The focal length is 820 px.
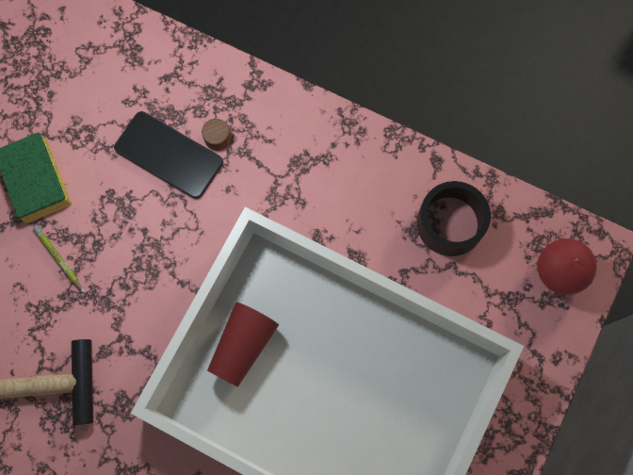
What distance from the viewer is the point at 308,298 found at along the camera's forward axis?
1119mm

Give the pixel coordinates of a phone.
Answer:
[169, 155]

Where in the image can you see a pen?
(56,256)

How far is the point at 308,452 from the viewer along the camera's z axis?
107.0 centimetres

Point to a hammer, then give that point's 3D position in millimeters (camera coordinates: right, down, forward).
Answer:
(13,387), at (-399, 198, 1071)

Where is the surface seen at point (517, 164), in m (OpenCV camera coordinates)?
(0.494, -0.180, 2.010)

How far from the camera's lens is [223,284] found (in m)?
1.113

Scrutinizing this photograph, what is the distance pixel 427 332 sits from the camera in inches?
43.57

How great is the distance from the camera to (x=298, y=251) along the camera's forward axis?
3.630ft

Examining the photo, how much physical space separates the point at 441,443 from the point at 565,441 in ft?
1.859

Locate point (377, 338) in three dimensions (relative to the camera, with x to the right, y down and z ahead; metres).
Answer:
(0.082, 0.137, 1.105)

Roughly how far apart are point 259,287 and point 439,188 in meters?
0.281

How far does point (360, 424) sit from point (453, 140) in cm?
110.3

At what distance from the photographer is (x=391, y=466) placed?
106.5cm

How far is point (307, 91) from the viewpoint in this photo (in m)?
1.196

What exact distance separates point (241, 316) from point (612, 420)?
673mm

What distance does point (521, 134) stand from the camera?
202.9 cm
